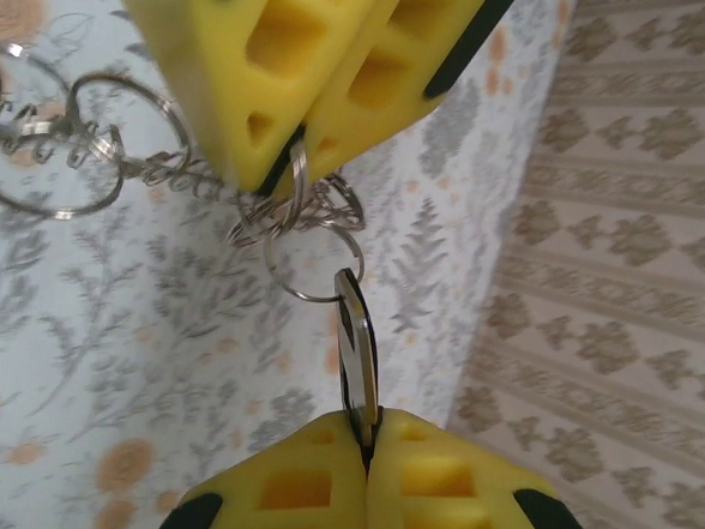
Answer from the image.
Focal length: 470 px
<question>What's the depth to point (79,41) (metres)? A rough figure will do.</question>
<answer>0.26</answer>
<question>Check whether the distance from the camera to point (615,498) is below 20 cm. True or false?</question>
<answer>False.</answer>
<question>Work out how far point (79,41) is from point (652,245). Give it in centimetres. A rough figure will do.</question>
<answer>62</answer>
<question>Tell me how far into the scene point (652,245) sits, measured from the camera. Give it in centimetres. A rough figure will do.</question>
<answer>57</answer>
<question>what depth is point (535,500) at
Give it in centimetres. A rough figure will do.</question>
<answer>6</answer>
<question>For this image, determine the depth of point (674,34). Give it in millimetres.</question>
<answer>604</answer>
